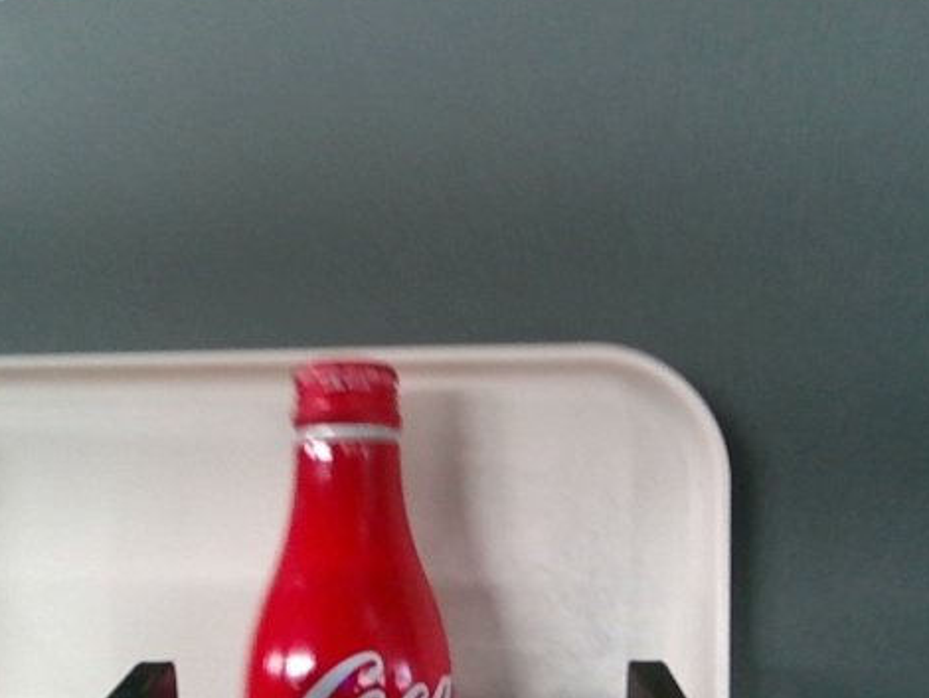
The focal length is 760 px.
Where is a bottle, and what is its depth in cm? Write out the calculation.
Location: (350, 651)
Edges: (257, 623), (441, 623)
Size in the image = 441 − 257 = 184 px
True size ≈ 4.4 cm
Distance from the camera = focal length × true size / size in the image = 760 × 4.4 / 184 = 18.2 cm
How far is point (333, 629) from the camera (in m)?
0.172
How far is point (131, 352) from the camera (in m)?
0.265
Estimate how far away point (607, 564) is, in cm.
21.2
